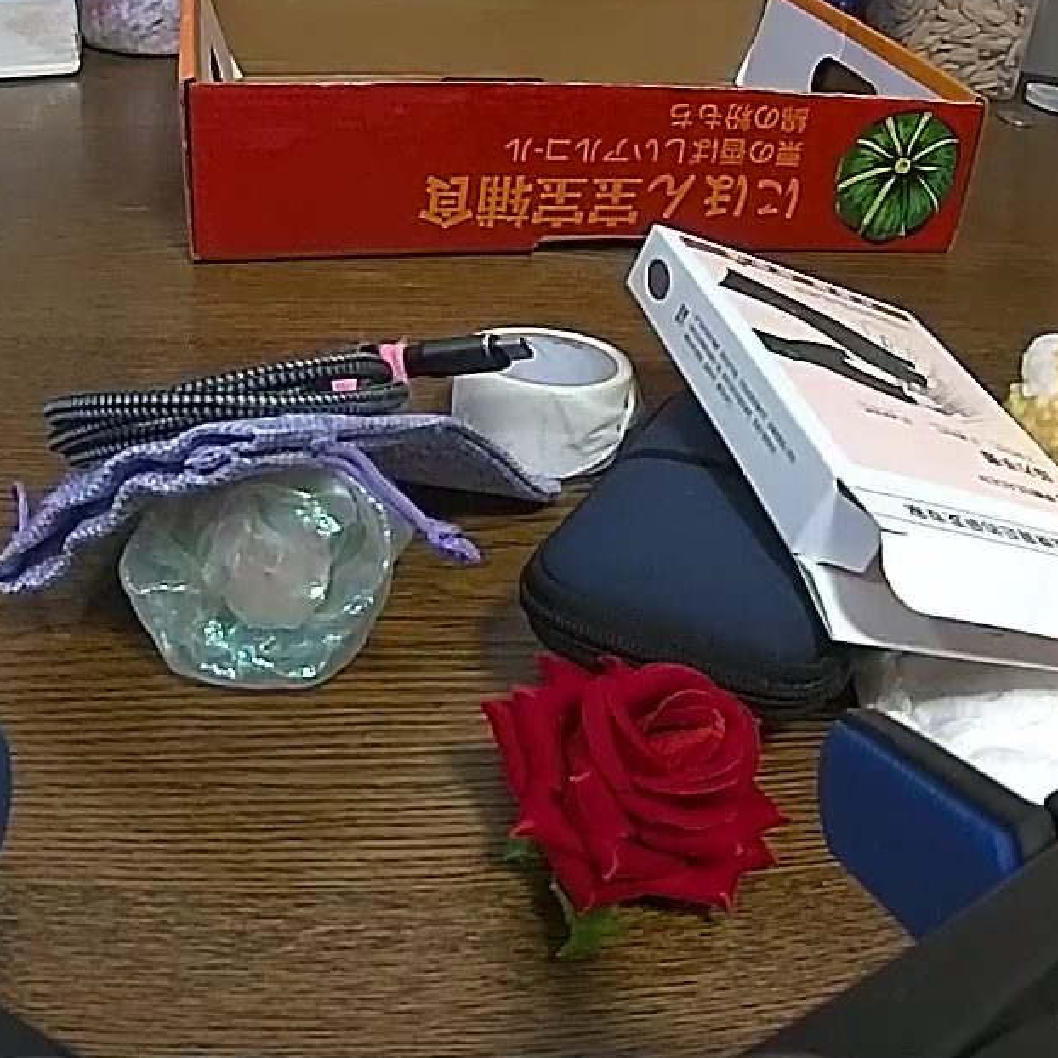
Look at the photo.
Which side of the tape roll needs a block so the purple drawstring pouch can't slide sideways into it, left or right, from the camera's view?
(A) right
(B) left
B
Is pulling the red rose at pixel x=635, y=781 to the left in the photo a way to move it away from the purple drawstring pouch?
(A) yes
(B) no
B
